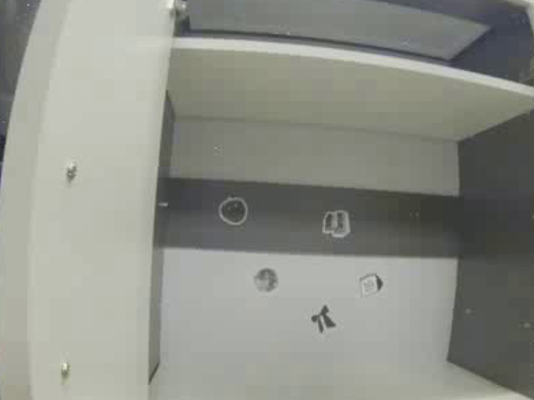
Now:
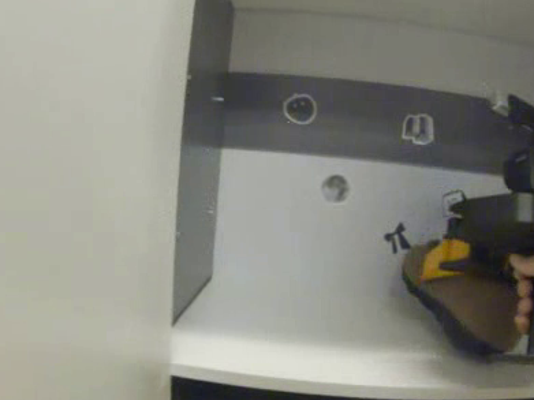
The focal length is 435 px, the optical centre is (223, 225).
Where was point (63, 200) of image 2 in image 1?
[98, 305]
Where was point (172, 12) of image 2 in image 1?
[148, 144]
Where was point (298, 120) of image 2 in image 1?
[232, 221]
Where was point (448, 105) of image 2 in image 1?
[361, 201]
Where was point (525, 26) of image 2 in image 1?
[427, 126]
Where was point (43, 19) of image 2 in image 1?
[92, 173]
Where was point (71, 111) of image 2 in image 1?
[102, 239]
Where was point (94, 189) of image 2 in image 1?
[111, 295]
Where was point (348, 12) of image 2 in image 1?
[275, 123]
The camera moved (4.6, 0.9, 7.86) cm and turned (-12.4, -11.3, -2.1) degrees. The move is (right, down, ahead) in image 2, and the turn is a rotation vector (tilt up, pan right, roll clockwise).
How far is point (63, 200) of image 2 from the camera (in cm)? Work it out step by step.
In image 1: (98, 305)
Lens distortion: too large to triangulate
Depth by eye: about 18.2 cm
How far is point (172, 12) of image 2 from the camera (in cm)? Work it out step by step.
In image 1: (148, 144)
Lens distortion: too large to triangulate
Depth by eye: about 27.1 cm
